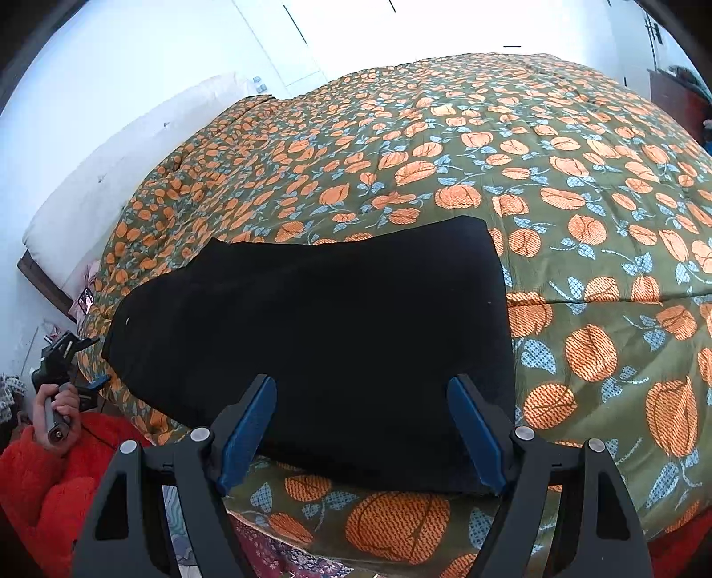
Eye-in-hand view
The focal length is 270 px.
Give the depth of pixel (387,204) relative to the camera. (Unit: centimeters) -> 31.3 cm
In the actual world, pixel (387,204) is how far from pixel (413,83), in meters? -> 0.816 m
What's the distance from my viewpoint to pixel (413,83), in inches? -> 29.0 in
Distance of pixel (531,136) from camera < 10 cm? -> no
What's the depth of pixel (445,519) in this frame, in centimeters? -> 10.2 cm
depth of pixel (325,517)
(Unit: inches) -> 4.9 in
